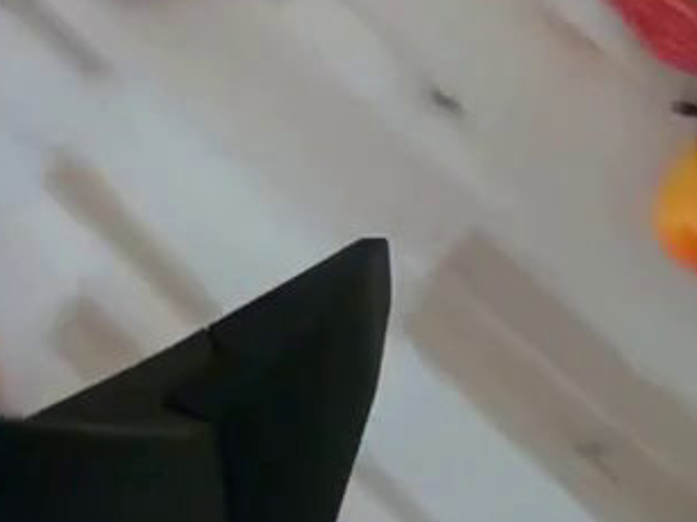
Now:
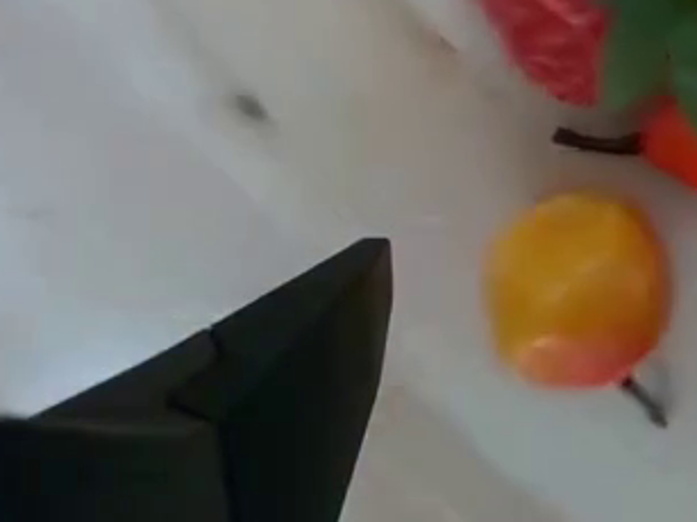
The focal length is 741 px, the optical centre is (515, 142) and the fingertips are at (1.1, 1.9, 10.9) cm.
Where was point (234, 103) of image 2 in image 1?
[435, 101]
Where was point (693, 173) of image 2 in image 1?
out of view
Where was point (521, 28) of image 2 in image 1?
[650, 23]
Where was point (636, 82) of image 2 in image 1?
out of view
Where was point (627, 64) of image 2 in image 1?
out of view
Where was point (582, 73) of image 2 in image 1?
out of view
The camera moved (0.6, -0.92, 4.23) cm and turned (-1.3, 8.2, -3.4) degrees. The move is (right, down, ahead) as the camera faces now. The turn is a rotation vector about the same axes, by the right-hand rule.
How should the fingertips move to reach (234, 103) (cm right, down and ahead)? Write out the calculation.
Same point in image 1: (435, 101)
Lens distortion: small
With the camera's turn undone = (435, 101) rotated by (1.3, -8.2, 3.4) degrees = (328, 75)
Shift in x = 328 - 234 = 94 px
Pixels from centre = 328 - 515 = -187 px
Depth = (focal length * move right - pixels from centre * move ahead) / shift = (741 * 0.6 - (-187) * 4.23) / 94 = (444.6 - (-791.01)) / 94 = 1235.61 / 94 = 13.1 cm
Right of the camera = (x - centre x) * depth / focal length = (234 - 515) * 13.1 / 741 = -5.0 cm
Down from the camera = (y - centre y) * depth / focal length = (103 - 142) * 13.1 / 741 = -0.7 cm
From the fingertips = (right, down, depth) - fingertips = (-5.0, -0.7, 13.1) - (1.1, 1.9, 10.9) = (-6.1, -2.6, 2.2) cm
Would the fingertips close on that exact spot? no
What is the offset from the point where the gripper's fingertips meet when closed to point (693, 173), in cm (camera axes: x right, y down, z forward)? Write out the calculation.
Same point in image 1: out of view, so can't triangulate
Estimated depth ~ 10.5 cm
Right of the camera = (x - centre x) * depth / focal length = (693 - 515) * 10.5 / 741 = 2.5 cm
Down from the camera = (y - centre y) * depth / focal length = (173 - 142) * 10.5 / 741 = 0.4 cm
From the fingertips = (right, down, depth) - fingertips = (2.5, 0.4, 10.5) - (1.1, 1.9, 10.9) = (1.4, -1.5, -0.4) cm
Would the fingertips close on that exact spot? maybe
